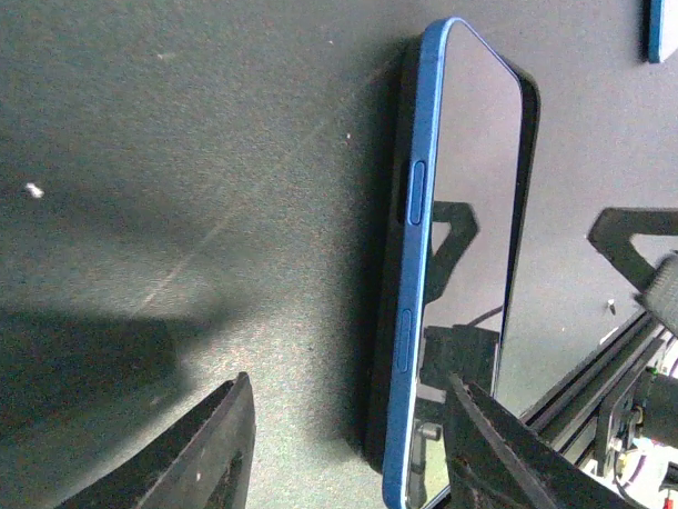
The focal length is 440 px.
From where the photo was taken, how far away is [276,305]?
0.378 ft

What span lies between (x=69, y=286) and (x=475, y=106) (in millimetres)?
117

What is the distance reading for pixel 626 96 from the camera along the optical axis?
11.57 inches

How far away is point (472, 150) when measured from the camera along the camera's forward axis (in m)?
0.134

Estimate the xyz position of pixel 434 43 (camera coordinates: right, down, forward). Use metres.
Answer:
(0.025, -0.056, 0.115)

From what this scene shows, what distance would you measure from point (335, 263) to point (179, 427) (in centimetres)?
6.8

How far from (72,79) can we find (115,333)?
4.9 centimetres

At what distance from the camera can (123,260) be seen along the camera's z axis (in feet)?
0.289

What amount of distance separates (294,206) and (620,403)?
0.377 m

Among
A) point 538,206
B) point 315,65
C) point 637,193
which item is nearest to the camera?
point 315,65

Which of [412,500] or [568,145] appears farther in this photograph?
[568,145]

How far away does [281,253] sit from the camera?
0.114 m

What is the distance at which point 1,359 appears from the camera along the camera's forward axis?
3.01 inches

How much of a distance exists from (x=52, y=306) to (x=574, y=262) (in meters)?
0.271

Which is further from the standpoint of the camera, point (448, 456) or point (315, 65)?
point (315, 65)

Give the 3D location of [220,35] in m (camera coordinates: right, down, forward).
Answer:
(-0.026, -0.048, 0.095)

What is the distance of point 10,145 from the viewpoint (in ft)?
0.240

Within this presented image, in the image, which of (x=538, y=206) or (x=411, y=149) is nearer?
(x=411, y=149)

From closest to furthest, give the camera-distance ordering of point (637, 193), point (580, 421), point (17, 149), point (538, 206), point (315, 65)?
point (17, 149)
point (315, 65)
point (538, 206)
point (580, 421)
point (637, 193)

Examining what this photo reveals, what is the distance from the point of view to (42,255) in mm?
78

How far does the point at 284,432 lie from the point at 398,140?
0.091 m

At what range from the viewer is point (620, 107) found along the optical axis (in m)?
0.288

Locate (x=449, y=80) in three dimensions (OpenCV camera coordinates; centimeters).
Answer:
(3.1, -4.8, 12.0)
